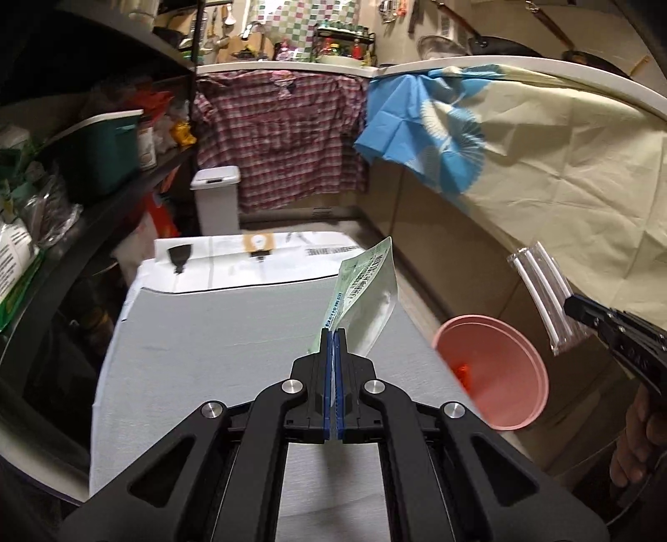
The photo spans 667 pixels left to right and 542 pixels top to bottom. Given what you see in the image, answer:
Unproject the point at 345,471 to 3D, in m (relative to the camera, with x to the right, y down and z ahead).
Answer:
(0.011, 0.198, 0.198)

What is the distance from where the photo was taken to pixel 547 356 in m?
0.40

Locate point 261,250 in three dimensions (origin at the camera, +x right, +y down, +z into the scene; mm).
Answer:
(-140, -40, 481)

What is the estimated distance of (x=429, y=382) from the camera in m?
0.29

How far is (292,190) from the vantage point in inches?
46.82

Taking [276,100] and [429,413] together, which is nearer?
[429,413]

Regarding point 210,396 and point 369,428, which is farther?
point 210,396

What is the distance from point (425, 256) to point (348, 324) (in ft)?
2.57

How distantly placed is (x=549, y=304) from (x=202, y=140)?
48.85 inches

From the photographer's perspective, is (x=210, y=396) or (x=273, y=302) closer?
(x=210, y=396)

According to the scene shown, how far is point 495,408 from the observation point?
1.391ft

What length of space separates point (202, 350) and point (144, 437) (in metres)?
0.15

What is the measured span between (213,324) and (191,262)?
16.6 centimetres

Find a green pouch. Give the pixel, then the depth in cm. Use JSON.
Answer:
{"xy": [366, 301], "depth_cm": 14.7}

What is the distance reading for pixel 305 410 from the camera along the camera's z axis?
7.2cm

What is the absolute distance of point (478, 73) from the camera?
419 millimetres

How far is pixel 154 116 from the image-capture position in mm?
524

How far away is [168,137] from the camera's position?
2.564 ft
